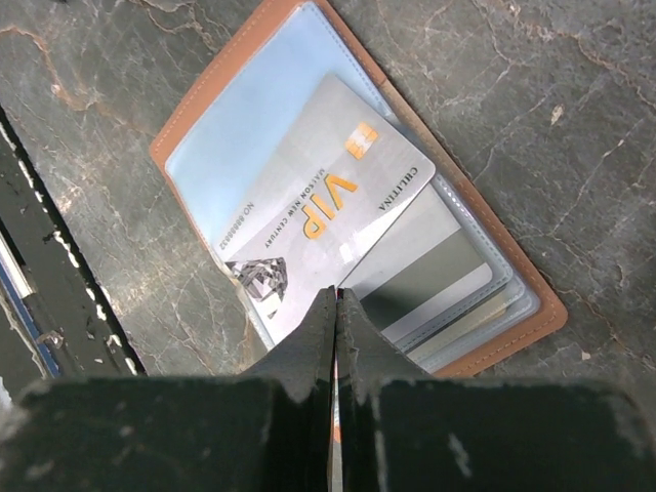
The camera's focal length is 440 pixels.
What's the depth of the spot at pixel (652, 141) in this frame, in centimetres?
12.7 centimetres
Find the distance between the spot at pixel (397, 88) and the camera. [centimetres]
15.7 centimetres
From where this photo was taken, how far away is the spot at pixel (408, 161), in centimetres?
14.3 centimetres
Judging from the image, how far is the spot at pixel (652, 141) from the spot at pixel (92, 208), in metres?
0.244 metres
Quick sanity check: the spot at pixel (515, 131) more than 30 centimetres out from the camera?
No
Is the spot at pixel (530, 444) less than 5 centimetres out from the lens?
Yes
